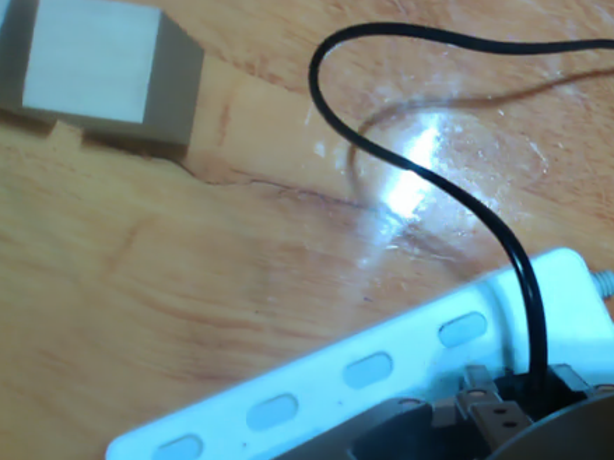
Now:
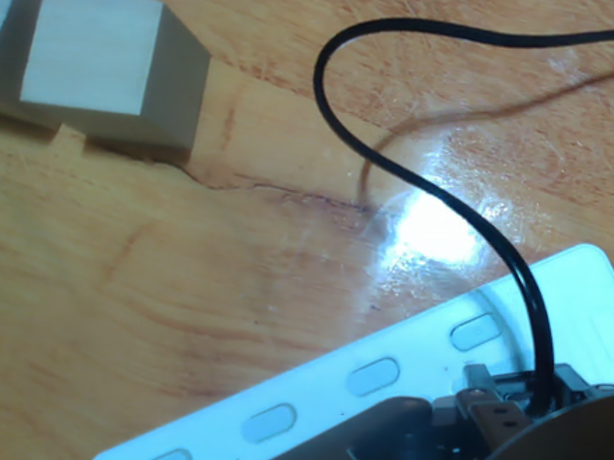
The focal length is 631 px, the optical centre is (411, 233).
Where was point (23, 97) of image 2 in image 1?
[24, 103]
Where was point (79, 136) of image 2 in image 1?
[76, 130]
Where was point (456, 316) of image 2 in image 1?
[445, 314]
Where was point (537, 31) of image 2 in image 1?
[524, 34]
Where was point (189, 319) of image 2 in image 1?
[192, 309]
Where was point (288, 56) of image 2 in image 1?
[281, 53]
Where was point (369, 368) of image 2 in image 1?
[365, 362]
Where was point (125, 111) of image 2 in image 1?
[127, 119]
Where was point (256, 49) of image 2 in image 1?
[250, 46]
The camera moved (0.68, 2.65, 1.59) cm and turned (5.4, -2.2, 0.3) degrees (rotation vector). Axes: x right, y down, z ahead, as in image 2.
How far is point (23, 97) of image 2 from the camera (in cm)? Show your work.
Match in image 1: (24, 103)
Lens distortion: small
Corrected for the turn = (24, 103) rotated by (-5.4, 2.2, -0.3) degrees = (61, 168)
Shift in y = 168 - 97 = 71 px
Pixels from centre = 168 - 233 = -65 px
Depth = (focal length · move down - pixels from centre · move ahead) / shift = (631 · 2.65 - (-65) · 1.59) / 71 = (1672.15 - (-103.35)) / 71 = 1775.5 / 71 = 25.0 cm
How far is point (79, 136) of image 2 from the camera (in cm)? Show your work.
Match in image 1: (76, 130)
Lens distortion: small
Corrected for the turn = (76, 130) rotated by (-5.4, 2.2, -0.3) degrees = (109, 193)
Shift in y = 193 - 136 = 57 px
Pixels from centre = 193 - 233 = -40 px
Depth = (focal length · move down - pixels from centre · move ahead) / shift = (631 · 2.65 - (-40) · 1.59) / 57 = (1672.15 - (-63.6)) / 57 = 1735.75 / 57 = 30.5 cm
